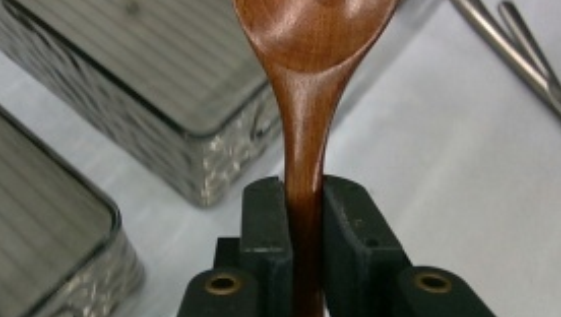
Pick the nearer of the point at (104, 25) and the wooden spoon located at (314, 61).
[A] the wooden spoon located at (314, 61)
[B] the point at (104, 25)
A
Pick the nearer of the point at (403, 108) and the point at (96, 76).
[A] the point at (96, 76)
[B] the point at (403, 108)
A
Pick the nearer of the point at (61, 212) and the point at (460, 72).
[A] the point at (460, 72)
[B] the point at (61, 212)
B
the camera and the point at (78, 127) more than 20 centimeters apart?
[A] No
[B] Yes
B
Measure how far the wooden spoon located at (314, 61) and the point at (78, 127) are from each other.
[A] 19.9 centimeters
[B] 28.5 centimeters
A
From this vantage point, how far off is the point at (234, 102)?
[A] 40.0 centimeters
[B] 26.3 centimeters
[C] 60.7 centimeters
B
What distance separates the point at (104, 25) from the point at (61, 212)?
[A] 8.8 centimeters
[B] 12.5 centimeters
B
